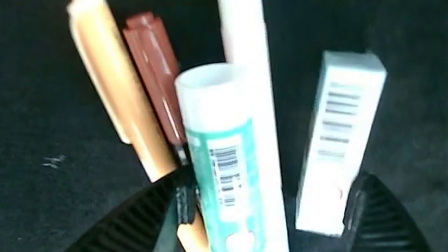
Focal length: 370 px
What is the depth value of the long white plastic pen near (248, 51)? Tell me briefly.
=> Looks like 0.110 m.
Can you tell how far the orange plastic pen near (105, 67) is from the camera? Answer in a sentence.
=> That's 0.117 m.
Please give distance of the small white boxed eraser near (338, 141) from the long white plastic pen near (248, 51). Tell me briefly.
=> About 0.041 m apart.
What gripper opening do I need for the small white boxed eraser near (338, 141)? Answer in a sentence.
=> I'd put it at 0.017 m.
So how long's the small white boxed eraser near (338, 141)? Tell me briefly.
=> Maybe 0.066 m.
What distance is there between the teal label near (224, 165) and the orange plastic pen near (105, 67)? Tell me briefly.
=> Approximately 0.049 m.
